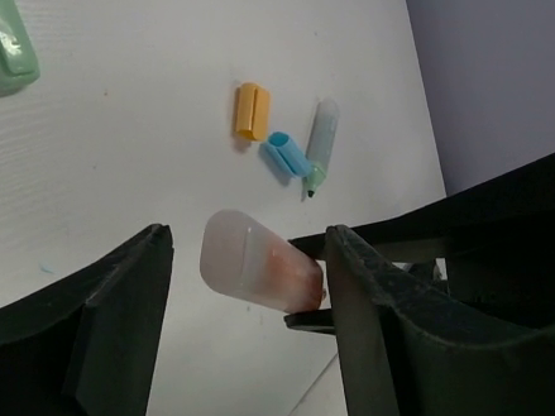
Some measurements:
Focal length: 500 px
Input: Estimate how far from the lens the point at (182, 414) is. Give it in cm. Tell me briefly.
Output: In this image, the depth of the point at (182, 414) is roughly 29 centimetres.
Input: Between the point at (182, 76) and the point at (186, 335), what's the distance (cm)? Tell me briefly.
Output: distance from the point at (182, 76) to the point at (186, 335) is roughly 16 centimetres
Input: Does the point at (140, 240) lie beyond 8 centimetres of the camera?
Output: yes
